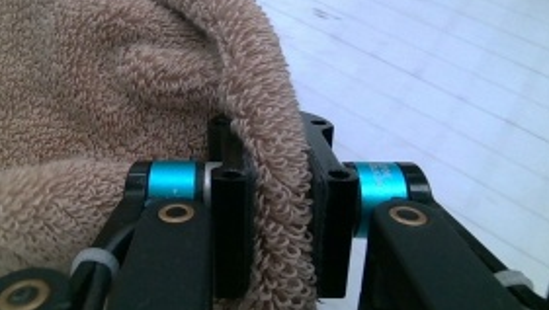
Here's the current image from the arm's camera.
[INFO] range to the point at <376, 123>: 21.1 cm.
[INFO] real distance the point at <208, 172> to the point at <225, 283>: 2.2 cm.
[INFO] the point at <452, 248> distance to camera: 6.7 cm.
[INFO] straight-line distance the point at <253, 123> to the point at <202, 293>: 4.6 cm.
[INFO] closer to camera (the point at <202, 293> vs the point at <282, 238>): The point at <202, 293>.
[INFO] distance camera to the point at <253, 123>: 9.4 cm.
